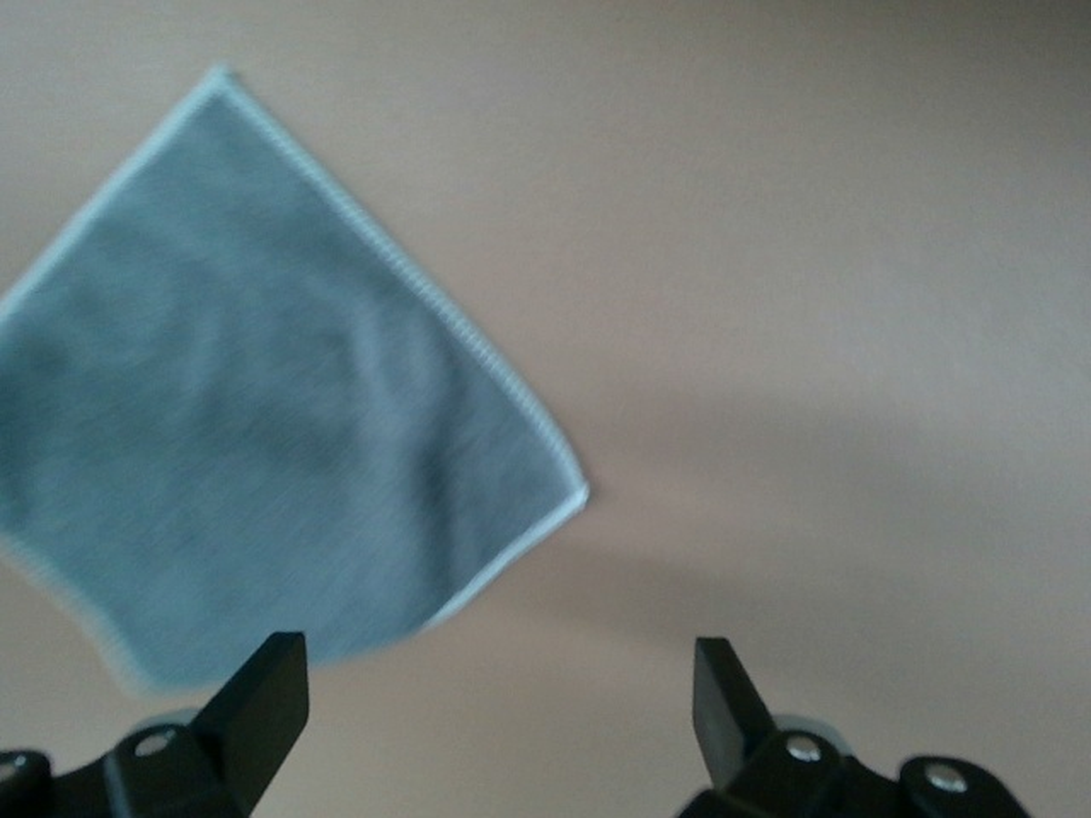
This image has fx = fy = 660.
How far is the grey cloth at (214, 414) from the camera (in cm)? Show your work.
Physical span ~ 23.6 cm
Opposite edges: (52, 246), (418, 627)
Apparent span = sqrt((418 - 52)**2 + (627 - 246)**2) = 528 px
Depth = focal length * physical span / apparent span = 660 * 23.6 / 528 = 29.5 cm
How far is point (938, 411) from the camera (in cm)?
29.4
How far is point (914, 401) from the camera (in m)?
0.293
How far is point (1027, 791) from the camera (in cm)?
33.0
